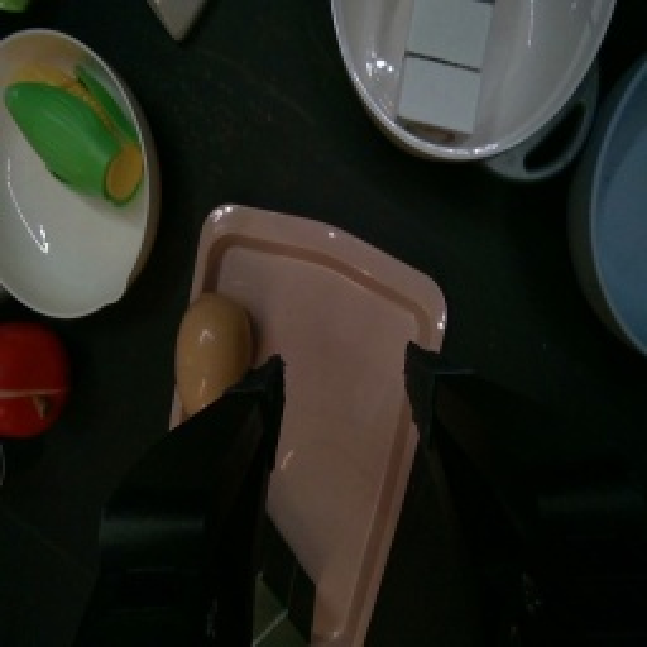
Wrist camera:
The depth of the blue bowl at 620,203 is 22.1 cm.
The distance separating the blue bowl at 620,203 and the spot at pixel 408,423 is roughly 15.2 cm.
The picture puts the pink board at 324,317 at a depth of 24.9 cm.
